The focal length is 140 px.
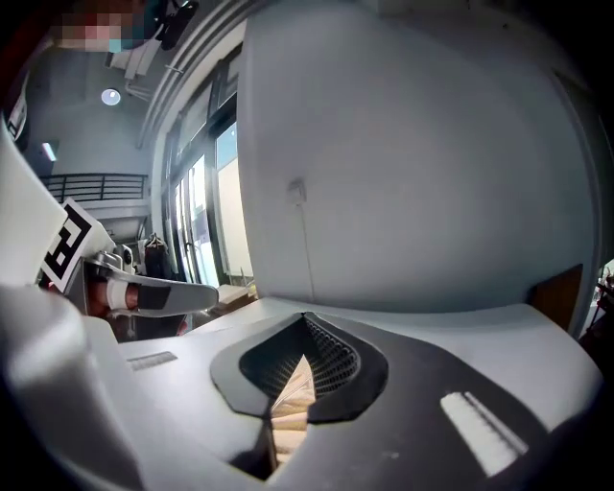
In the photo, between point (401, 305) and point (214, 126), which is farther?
point (214, 126)

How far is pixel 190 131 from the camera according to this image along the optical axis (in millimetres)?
1719

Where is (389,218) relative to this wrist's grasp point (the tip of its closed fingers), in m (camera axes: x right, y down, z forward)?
(0.317, -0.143, 0.380)

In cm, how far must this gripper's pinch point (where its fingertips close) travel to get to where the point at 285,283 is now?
66.7

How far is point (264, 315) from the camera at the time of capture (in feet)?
1.913

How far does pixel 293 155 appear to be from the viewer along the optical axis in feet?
2.094

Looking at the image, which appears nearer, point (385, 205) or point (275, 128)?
point (385, 205)

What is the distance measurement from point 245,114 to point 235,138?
2.036 ft

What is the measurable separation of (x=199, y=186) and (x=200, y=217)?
16.35 inches

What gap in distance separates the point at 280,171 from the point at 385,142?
491mm

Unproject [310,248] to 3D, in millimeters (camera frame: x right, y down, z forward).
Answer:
(20, 29, 658)

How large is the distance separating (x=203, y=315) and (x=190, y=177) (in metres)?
2.034

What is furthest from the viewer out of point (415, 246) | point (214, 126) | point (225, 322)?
point (214, 126)

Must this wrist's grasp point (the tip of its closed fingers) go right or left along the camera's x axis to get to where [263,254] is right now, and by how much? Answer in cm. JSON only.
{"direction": "left", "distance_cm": 23.3}

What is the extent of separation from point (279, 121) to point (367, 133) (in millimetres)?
479

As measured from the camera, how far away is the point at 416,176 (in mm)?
419

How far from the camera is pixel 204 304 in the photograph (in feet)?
0.396

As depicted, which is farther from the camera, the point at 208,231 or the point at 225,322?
the point at 208,231

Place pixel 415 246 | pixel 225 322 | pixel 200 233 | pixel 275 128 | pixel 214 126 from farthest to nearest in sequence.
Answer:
1. pixel 200 233
2. pixel 214 126
3. pixel 275 128
4. pixel 225 322
5. pixel 415 246

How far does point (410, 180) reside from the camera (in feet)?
1.418

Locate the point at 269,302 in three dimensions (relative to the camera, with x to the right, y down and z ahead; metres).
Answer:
(-0.194, 0.315, 0.715)

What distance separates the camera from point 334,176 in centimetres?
56.6

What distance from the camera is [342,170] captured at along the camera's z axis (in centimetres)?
54.3

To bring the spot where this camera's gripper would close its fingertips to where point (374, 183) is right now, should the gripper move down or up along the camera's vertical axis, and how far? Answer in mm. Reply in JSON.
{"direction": "up", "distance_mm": 276}

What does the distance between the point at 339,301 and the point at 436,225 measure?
0.495 m

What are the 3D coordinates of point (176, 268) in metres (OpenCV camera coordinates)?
(-2.643, 0.520, 2.334)

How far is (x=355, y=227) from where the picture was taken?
0.552m
